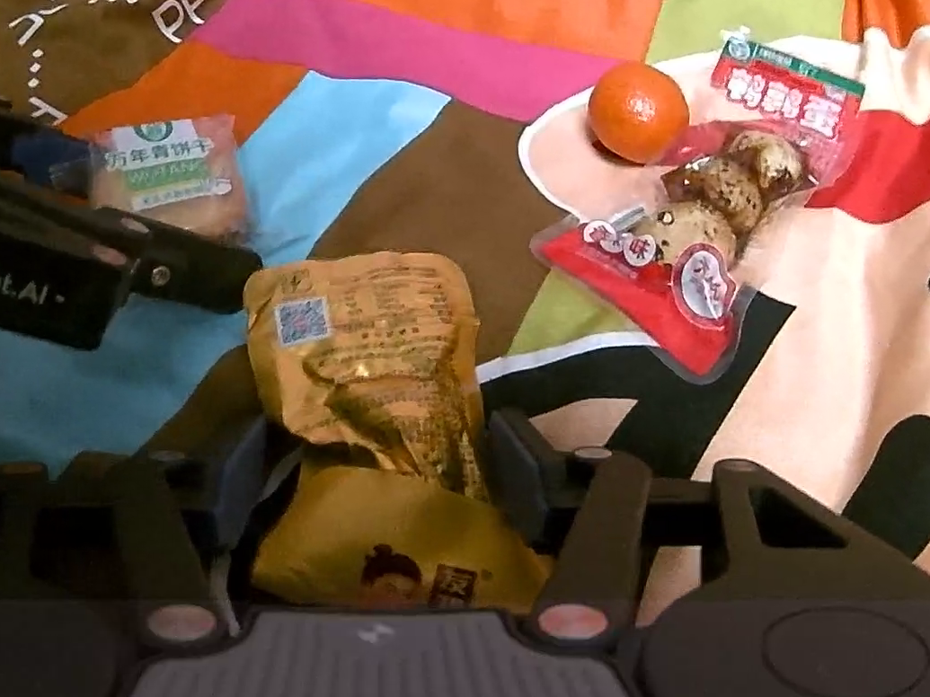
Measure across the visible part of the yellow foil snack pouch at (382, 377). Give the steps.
Real size: about 4.7 cm
Opposite edges: (257, 382), (476, 374)
Apparent size = sqrt((476 - 257)^2 + (382 - 374)^2) = 219 px
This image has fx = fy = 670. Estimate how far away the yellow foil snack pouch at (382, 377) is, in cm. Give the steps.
Depth = focal length * real size / apparent size = 670 * 4.7 / 219 = 14.4 cm
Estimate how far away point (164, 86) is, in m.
0.27
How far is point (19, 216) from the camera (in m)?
0.11
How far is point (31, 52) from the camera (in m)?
0.26
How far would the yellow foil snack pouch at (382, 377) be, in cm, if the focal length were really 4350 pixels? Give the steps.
Depth = focal length * real size / apparent size = 4350 * 4.7 / 219 = 93.4 cm
